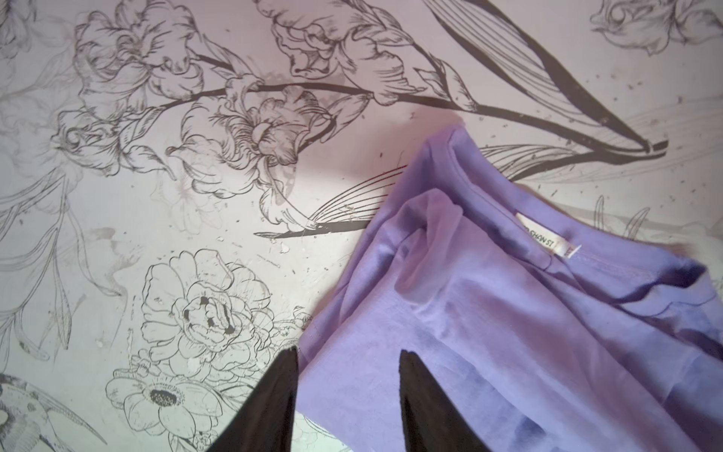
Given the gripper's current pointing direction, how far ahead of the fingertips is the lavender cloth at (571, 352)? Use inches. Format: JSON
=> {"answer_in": 1.3}
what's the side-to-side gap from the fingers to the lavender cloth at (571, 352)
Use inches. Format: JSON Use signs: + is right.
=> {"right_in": 4.8}
